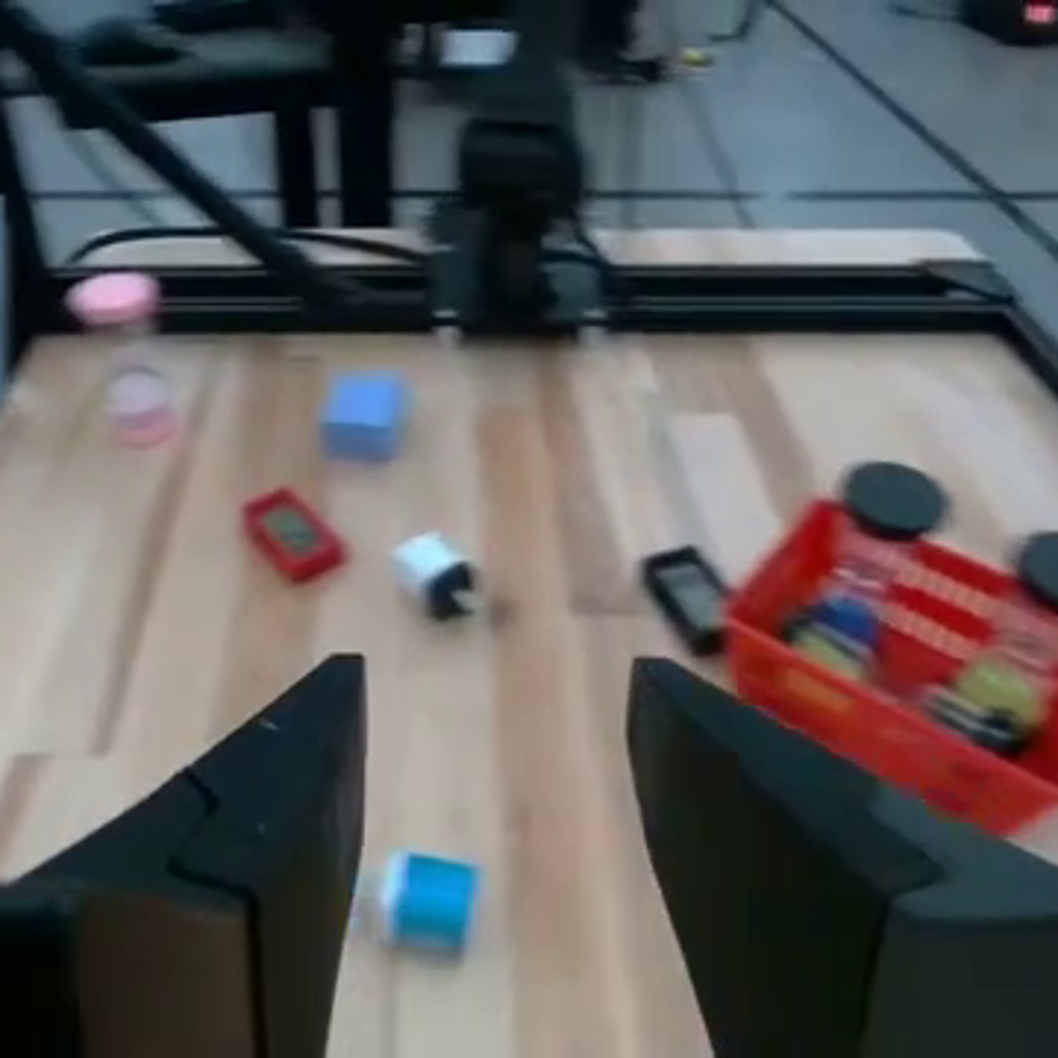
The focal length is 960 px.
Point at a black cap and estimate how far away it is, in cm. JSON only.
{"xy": [889, 495], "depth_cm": 41.4}
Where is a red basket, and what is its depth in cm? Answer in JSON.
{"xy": [985, 789], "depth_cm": 38.1}
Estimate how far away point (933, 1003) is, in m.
0.054
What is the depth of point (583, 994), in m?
0.358
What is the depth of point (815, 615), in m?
0.456
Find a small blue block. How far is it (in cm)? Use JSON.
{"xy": [365, 407], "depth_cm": 59.7}
